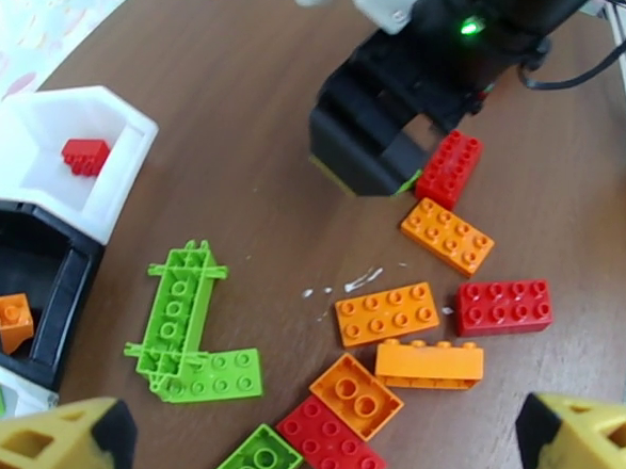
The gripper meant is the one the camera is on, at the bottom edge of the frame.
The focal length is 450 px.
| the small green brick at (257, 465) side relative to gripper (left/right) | Left. |
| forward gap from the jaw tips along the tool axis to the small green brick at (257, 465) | 0.080 metres. |
